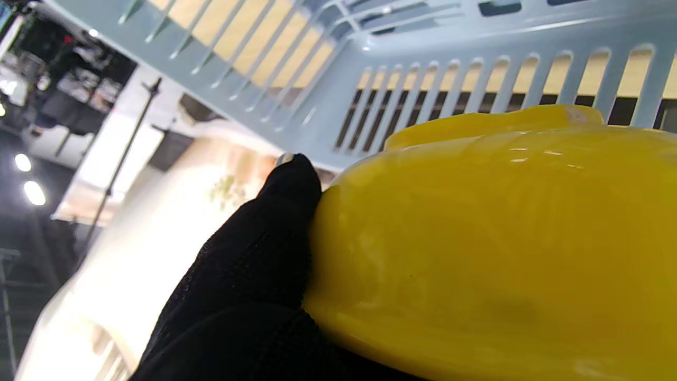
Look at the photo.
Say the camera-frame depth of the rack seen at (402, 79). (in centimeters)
29.8

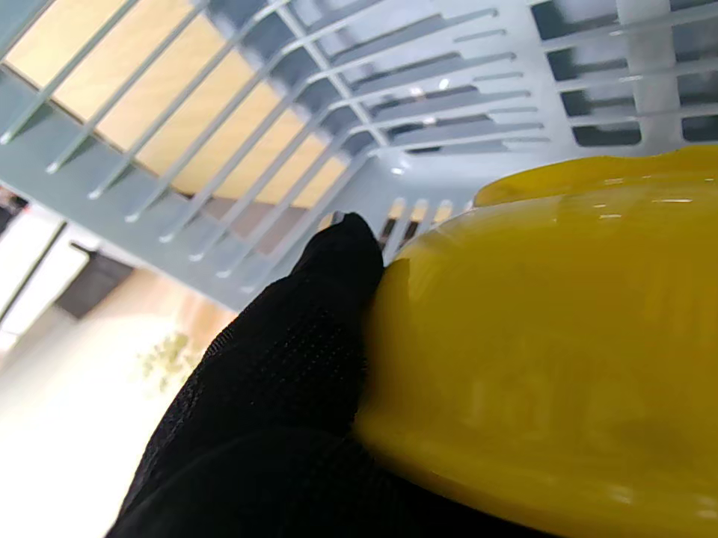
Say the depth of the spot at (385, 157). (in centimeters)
28.8

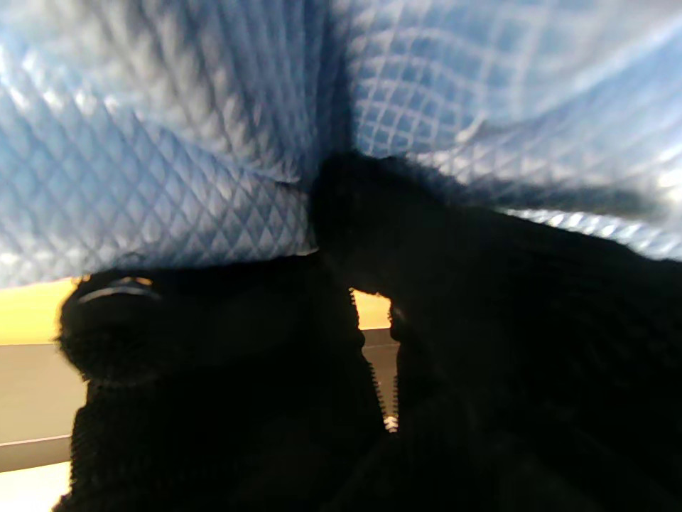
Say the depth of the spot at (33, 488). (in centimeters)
38.3

